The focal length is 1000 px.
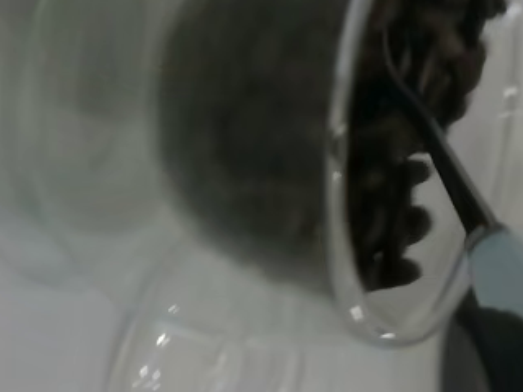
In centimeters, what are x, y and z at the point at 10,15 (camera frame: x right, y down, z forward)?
(-5.3, -3.8, 20.7)

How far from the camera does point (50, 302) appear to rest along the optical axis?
232 millimetres

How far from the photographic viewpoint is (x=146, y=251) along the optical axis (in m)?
0.261

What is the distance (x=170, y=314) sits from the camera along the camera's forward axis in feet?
0.901

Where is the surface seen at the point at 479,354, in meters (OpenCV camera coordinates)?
(0.024, 0.018, 0.117)

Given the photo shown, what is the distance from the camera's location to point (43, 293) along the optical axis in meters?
0.230

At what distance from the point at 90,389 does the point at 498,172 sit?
30.1 centimetres

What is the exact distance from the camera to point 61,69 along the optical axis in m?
0.223

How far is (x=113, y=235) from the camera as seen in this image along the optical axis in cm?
24.9

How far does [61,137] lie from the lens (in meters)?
0.227

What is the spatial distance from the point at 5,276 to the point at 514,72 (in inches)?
13.24

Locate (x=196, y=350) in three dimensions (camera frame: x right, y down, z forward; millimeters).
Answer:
(-19, 44, 289)

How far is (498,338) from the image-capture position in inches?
4.73

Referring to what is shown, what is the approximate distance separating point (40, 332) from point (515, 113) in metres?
0.335

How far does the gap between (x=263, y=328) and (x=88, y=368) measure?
84 millimetres

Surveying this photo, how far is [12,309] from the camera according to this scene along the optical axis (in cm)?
22.2
